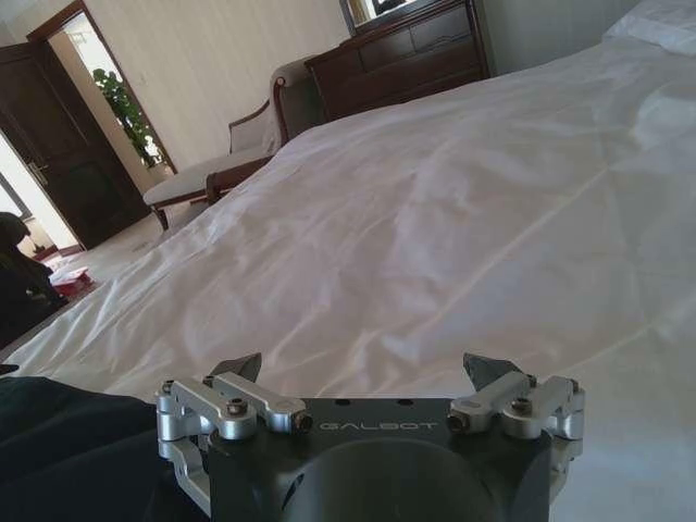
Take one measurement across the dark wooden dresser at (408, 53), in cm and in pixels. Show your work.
Physical span ≈ 110.9 cm
Edge pixels: (315, 80), (480, 33)
Span in pixels = √((480 - 315)² + (80 - 33)²) = 172 px
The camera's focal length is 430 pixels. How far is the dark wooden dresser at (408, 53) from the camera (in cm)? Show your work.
Depth = focal length × physical span / span in pixels = 430 × 110.9 / 172 = 277.2 cm
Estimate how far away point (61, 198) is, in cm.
435.0
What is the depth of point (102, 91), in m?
4.748
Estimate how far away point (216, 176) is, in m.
1.897
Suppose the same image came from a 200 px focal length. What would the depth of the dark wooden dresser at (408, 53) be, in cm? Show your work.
Depth = focal length × physical span / span in pixels = 200 × 110.9 / 172 = 129.0 cm
